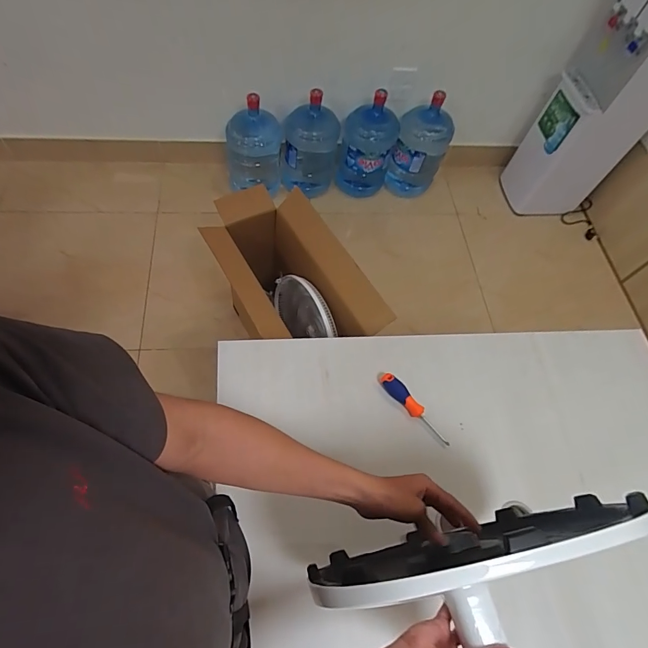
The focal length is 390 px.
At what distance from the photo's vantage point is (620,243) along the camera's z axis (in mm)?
2022

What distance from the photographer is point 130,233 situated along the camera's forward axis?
1.805m

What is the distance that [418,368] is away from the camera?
855 millimetres

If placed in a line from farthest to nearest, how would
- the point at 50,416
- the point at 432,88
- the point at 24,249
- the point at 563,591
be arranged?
the point at 432,88, the point at 24,249, the point at 563,591, the point at 50,416

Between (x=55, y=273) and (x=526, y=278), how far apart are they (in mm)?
2308

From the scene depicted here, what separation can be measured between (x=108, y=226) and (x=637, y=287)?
2.473 m

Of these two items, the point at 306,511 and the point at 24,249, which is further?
the point at 24,249

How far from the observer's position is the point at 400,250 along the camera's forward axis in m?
2.085

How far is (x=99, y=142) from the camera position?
189.6cm

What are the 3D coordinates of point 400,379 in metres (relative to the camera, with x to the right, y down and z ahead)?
(0.152, 0.119, 0.812)

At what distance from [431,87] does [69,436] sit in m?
2.187

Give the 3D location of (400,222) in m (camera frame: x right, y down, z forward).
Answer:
(0.371, -0.500, 2.083)

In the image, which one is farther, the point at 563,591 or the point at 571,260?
the point at 571,260

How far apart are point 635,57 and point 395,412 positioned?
1.656m

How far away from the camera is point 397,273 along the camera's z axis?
209.1 centimetres

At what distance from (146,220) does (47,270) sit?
1.644ft

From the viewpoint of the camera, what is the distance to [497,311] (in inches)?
81.19

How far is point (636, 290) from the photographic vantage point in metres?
1.967

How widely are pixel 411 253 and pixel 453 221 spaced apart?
23.6cm

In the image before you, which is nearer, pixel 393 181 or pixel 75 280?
pixel 75 280

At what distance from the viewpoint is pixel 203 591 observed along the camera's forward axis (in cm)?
33.1

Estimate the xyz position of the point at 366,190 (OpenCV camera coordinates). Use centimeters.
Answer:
(19.9, -67.1, 210.9)

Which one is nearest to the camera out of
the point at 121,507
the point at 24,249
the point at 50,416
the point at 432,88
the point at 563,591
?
the point at 50,416
